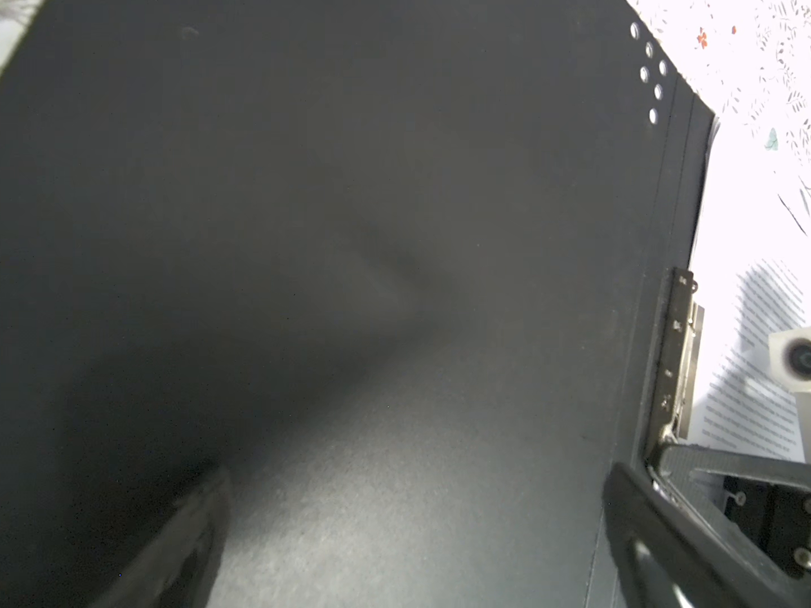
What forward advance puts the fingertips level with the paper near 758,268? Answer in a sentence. The forward offset of the paper near 758,268 from the gripper's fingertips along the gripper's pointing direction is 18.3cm.
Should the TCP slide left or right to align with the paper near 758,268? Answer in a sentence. To reach the paper near 758,268, the hand has to go right.
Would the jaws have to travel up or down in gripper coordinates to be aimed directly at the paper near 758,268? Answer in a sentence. For pointing at the paper near 758,268, the required vertical shift in the end effector's frame is down.
